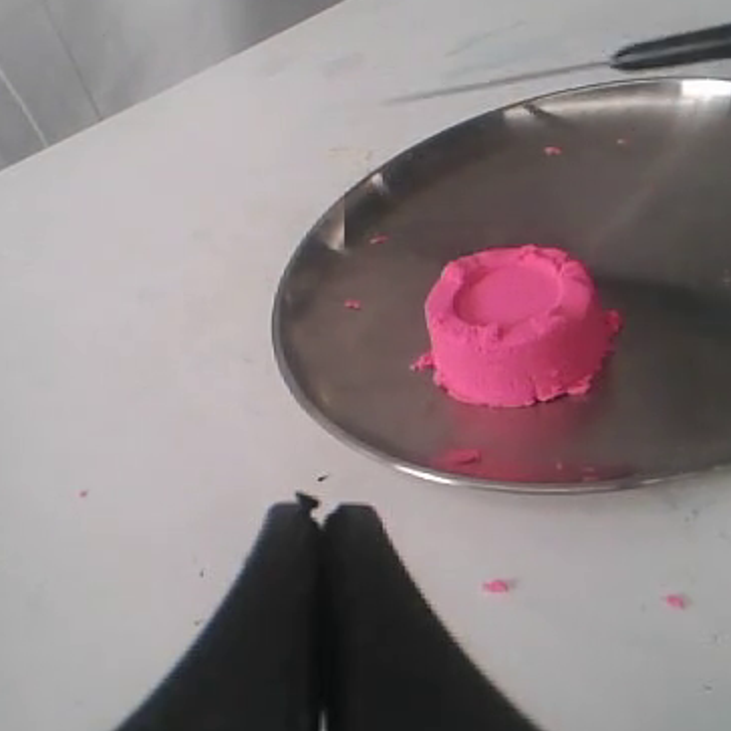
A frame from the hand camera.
Q: Which side of the pink dough are the jaws on in the picture, left or right?
Options: right | left
A: left
Q: Getting the steel plate at (717, 214) to the pink dough means moving it which way on screen, right or left?
Options: left | right
A: left
Q: After a forward step of 0.15 metres, would the gripper's fingertips sit short of the steel plate at (717, 214)?
Options: No | Yes
A: Yes
